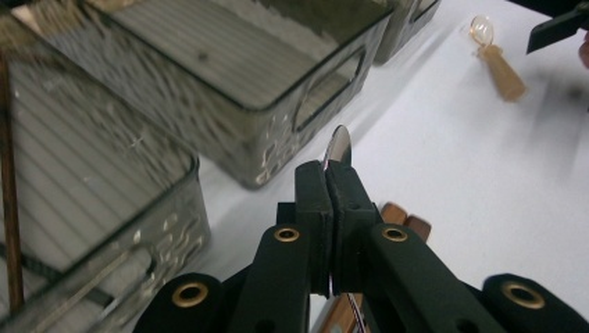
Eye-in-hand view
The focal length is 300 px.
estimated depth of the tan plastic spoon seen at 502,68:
12.1 inches
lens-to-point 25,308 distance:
3.5 inches
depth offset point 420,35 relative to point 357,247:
10.6 inches
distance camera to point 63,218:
6.9 inches
